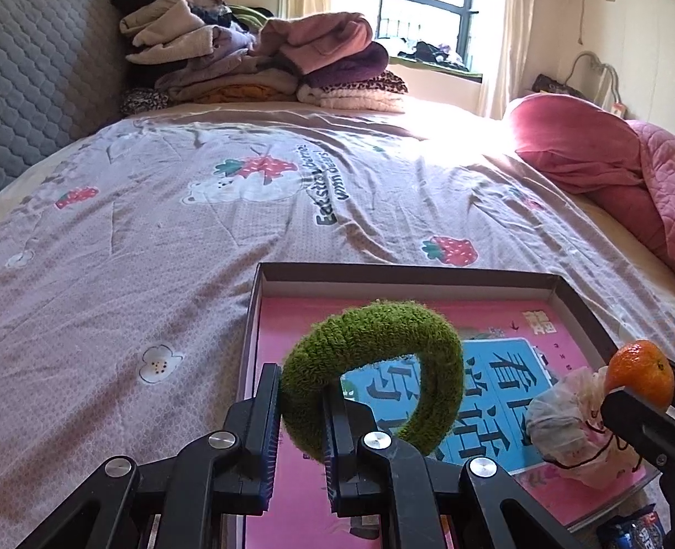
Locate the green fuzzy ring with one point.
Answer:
[375, 377]

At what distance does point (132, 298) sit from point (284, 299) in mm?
125

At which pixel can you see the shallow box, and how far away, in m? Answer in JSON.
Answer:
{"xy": [580, 302], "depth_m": 0.273}

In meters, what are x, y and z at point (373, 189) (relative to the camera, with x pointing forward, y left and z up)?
(0.458, -0.050, 0.116)

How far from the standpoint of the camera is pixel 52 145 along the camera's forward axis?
0.571 meters

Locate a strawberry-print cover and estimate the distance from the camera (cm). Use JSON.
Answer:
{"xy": [116, 266], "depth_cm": 26.5}

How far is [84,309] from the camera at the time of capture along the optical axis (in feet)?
0.717

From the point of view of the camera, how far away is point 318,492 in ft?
0.495

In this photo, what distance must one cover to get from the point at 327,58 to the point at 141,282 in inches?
37.37

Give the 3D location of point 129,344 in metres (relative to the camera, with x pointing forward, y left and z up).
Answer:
(0.202, 0.144, -0.049)

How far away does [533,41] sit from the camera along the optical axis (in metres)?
2.144

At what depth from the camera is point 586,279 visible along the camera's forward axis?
363 mm

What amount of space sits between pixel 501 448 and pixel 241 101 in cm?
111.9

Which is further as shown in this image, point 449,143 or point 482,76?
point 482,76

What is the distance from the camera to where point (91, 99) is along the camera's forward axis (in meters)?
0.713

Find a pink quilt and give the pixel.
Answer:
(641, 183)

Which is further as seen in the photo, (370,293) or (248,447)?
(370,293)

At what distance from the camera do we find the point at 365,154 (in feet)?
1.844

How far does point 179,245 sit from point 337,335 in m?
0.256

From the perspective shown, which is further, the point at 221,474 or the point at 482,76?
the point at 482,76

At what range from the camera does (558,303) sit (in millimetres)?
298
